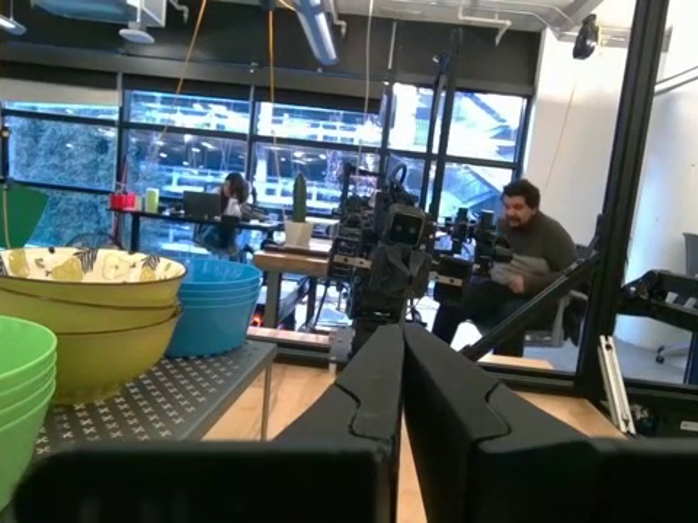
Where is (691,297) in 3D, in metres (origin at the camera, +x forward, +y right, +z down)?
(0.730, 0.546, 0.057)

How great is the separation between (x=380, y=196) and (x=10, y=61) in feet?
17.23

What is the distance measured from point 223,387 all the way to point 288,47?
446.4 centimetres

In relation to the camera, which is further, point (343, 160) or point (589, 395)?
point (343, 160)

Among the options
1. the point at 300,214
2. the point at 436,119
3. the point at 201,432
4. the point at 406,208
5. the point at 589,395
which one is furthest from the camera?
the point at 436,119

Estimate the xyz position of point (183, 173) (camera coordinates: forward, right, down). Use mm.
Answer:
(4466, -1548, -827)

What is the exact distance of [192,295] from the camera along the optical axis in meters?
0.37

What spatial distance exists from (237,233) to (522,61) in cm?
289.6

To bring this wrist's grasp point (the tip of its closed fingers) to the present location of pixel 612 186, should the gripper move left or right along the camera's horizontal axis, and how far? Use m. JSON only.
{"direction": "right", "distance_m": 0.384}

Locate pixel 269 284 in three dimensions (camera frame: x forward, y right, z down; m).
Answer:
(2.143, -0.357, 0.102)

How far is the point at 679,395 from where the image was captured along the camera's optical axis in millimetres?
726

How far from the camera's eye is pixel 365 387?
0.242 feet

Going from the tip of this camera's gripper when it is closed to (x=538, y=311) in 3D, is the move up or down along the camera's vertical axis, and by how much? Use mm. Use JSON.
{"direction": "down", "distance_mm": 59}

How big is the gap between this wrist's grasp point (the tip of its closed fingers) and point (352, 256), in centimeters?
53.9

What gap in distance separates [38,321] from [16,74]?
17.891 feet

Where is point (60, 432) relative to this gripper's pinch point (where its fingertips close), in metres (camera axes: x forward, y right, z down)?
(0.149, -0.171, 0.073)

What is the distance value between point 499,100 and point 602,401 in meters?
3.81

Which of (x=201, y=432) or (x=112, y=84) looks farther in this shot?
(x=112, y=84)

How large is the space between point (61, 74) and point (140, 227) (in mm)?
1588

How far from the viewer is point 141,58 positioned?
437.6cm

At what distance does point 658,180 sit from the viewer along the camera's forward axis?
3488 mm

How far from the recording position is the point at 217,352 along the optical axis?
0.40 m

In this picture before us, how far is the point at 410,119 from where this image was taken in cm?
423.8

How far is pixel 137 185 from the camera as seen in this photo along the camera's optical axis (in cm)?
450.5

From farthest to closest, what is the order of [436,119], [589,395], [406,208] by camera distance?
[436,119] → [589,395] → [406,208]

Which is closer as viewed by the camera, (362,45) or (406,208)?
(406,208)

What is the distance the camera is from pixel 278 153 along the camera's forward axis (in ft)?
14.43
